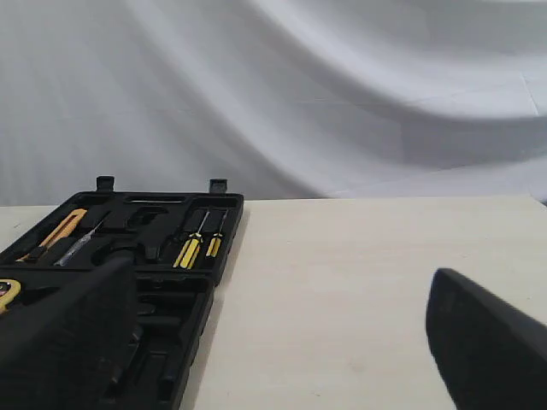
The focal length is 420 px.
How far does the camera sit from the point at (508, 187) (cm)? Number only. 104.9
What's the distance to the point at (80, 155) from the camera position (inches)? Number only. 37.6
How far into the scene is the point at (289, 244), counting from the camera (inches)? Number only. 22.9
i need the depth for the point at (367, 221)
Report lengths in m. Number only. 0.638
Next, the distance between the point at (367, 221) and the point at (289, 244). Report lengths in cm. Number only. 13.7
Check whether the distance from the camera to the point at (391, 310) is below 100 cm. yes
